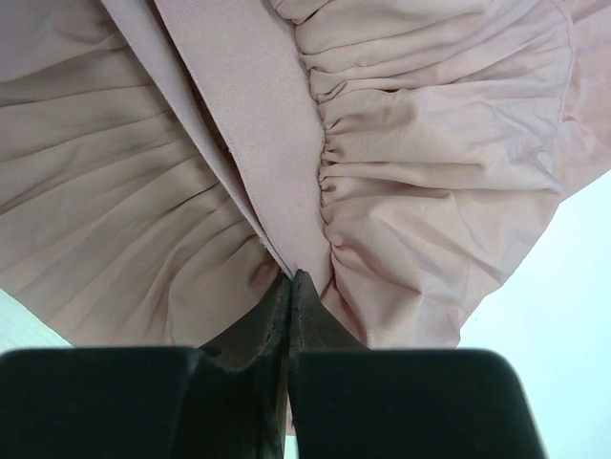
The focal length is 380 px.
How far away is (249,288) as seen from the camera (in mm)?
167

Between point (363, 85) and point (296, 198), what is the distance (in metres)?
0.052

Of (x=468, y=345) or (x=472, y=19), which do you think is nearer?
(x=472, y=19)

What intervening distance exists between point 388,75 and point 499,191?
0.074 m

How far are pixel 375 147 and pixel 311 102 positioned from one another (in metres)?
0.033

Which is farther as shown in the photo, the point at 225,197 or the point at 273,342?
the point at 225,197

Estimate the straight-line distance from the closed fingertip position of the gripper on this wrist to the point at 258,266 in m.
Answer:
0.025

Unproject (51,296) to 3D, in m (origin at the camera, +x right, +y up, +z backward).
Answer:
(-0.110, -0.028, -0.160)

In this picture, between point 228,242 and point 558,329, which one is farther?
point 558,329

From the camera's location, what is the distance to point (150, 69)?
0.431ft

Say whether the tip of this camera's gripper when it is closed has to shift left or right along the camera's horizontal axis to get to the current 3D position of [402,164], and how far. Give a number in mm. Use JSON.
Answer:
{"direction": "right", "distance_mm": 43}

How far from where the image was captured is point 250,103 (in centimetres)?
14.5

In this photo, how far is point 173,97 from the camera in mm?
136

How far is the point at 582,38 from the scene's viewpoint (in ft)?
0.655

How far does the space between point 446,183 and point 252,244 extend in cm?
8.6

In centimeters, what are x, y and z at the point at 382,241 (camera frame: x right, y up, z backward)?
(3.0, -0.4, -15.0)

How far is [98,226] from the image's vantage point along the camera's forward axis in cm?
15.5

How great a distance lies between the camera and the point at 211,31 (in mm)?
134

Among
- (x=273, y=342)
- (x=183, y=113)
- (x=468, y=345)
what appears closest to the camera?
(x=273, y=342)

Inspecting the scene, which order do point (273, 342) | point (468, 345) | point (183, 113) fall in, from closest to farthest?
point (273, 342) → point (183, 113) → point (468, 345)

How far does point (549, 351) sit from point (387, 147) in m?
0.247

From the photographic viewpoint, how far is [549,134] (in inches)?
7.31

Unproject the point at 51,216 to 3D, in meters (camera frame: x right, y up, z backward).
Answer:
(-0.102, 0.006, -0.149)

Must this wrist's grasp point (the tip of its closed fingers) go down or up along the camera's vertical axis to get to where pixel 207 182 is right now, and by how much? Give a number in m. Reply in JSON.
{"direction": "up", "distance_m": 0.041}

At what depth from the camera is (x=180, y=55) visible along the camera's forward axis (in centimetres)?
13.3

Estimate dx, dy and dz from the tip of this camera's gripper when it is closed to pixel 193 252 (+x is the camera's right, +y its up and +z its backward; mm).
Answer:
(-45, 10, -16)

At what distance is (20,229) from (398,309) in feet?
0.499
